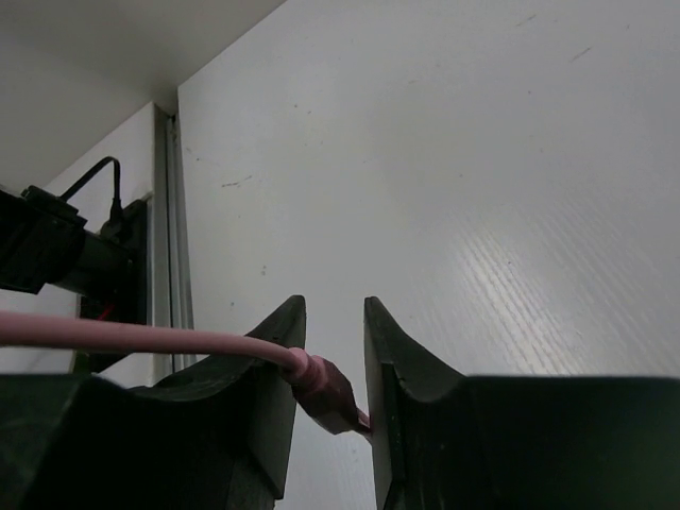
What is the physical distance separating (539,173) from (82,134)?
0.64 m

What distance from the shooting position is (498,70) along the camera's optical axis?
330 mm

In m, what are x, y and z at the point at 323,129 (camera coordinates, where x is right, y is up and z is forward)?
(-0.025, 0.119, 0.404)

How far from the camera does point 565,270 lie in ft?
0.79

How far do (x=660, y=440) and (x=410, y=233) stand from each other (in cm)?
27.7

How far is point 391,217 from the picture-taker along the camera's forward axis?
1.047 ft

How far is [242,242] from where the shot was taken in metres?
0.39

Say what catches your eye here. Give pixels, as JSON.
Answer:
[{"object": "cord", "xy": [138, 337]}]

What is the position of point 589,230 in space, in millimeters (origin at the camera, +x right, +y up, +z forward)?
(142, 13, 245)

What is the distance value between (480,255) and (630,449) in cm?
25.0

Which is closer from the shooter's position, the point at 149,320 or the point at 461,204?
the point at 461,204

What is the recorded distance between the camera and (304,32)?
49.9 cm

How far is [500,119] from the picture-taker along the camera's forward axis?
309 millimetres

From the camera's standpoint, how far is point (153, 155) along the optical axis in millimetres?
539

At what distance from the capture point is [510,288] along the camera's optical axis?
0.829 feet

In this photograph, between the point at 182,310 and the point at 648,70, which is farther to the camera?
the point at 182,310

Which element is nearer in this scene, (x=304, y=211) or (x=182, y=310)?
(x=304, y=211)

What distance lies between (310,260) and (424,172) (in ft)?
0.37
